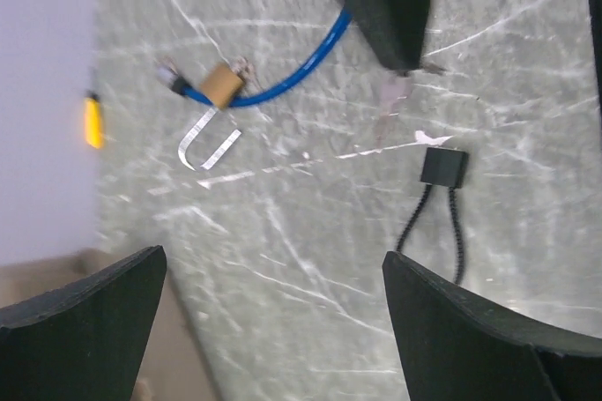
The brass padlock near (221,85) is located 15 inches from the end effector's fingertips.
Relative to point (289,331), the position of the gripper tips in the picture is higher.
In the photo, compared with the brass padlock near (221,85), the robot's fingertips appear lower.
